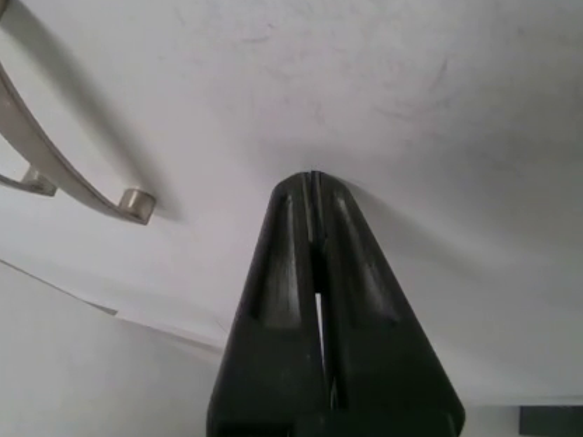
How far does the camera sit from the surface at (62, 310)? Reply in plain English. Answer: It's about 76.3 centimetres away.
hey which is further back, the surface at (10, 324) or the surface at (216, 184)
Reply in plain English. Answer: That would be the surface at (10, 324).
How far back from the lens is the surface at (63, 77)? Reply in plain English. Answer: The camera is 14.7 centimetres from the surface at (63, 77).
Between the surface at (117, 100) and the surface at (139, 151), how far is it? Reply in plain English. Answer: I get 3.4 centimetres.
